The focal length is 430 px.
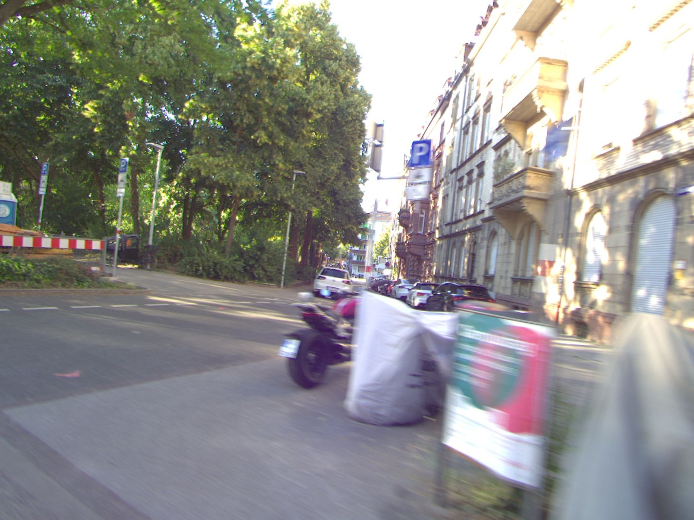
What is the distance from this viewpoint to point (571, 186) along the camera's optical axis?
102 inches

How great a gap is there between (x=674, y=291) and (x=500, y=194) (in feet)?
29.9

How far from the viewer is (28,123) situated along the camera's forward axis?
21.5 meters

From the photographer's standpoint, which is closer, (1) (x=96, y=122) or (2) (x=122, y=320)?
(2) (x=122, y=320)

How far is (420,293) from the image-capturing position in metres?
21.2

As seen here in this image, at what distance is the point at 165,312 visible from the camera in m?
8.83

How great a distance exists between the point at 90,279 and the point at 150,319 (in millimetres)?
4041

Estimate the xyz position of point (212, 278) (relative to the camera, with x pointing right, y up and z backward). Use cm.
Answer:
(-530, -74, -1738)

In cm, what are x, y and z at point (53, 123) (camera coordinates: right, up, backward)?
(-1513, 678, -2333)

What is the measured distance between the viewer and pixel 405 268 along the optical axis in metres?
49.7

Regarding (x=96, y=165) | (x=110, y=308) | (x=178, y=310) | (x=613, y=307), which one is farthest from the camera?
(x=96, y=165)

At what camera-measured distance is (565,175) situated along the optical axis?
2.55m

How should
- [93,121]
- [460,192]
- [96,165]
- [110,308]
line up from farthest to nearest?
[460,192] → [96,165] → [93,121] → [110,308]

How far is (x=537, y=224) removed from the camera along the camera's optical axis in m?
15.7

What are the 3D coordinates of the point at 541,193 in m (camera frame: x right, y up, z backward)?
(6.73, 2.21, -14.48)

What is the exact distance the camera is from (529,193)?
14.5m

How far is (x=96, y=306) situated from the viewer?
866 centimetres

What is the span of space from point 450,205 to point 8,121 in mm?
25014

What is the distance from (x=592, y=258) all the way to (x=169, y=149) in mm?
17706

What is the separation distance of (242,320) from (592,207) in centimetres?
1038

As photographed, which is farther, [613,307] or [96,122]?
[96,122]

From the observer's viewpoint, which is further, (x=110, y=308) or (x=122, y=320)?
(x=110, y=308)

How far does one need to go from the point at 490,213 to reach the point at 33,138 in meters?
23.9
